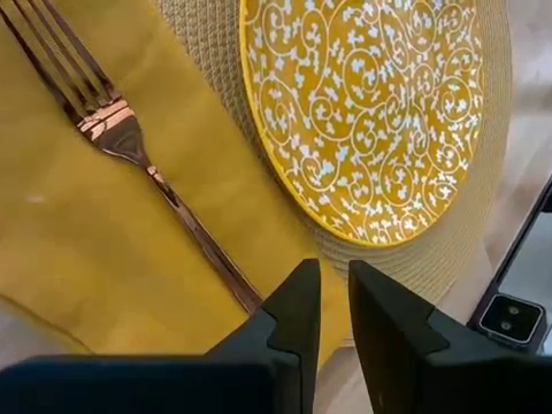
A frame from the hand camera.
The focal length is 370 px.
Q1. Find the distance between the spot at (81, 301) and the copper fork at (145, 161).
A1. 2.4 inches

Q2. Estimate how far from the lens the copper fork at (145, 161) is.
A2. 6.1 inches

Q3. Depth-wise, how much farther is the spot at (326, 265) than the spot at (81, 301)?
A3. 2.8 inches

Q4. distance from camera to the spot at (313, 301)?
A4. 3.0 inches

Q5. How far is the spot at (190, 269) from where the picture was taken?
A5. 6.8 inches

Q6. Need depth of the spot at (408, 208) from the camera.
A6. 9.7 inches

